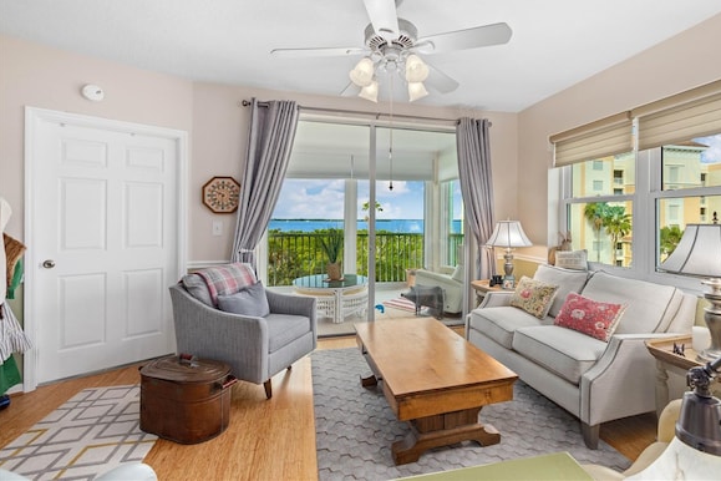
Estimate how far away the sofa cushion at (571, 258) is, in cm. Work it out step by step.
Edge pixels: (555, 260), (587, 259)
Physical span ≈ 30.4 cm
Apparent span = √((587 - 555)² + (260 - 259)²) = 32 px
Focal length ≈ 370 px
Depth = focal length × physical span / apparent span = 370 × 30.4 / 32 = 351.5 cm
